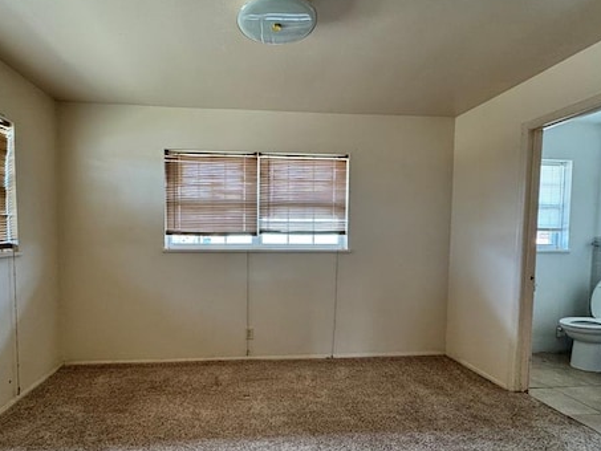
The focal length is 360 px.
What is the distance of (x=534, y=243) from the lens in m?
2.97

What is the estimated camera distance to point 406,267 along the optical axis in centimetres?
373

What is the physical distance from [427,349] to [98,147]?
12.3 ft

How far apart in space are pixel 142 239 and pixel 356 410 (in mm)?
2319

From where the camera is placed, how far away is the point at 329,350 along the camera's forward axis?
355 cm

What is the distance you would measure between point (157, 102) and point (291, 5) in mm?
1852

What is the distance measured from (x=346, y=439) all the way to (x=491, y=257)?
6.68ft

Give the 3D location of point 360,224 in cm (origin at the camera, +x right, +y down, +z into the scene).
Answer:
(57, 1, 364)

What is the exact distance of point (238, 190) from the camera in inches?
135

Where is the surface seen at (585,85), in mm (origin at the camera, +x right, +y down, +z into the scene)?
(1763, -856, 2526)

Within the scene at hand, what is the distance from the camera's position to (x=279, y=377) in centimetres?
299

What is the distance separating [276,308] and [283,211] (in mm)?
948

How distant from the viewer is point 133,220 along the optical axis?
10.5 ft

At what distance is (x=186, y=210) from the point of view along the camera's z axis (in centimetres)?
332

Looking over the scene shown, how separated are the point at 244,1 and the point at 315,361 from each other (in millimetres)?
2916

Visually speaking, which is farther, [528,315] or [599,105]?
[528,315]

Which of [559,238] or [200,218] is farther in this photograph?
[559,238]

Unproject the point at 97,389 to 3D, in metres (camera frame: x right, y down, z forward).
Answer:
(-1.60, 1.29, 2.58)

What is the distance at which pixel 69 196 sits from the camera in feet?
10.2

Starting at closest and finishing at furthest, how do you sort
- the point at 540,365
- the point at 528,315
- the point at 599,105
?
the point at 599,105 < the point at 528,315 < the point at 540,365

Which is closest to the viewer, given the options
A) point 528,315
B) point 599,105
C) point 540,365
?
point 599,105

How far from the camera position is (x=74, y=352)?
3072 millimetres
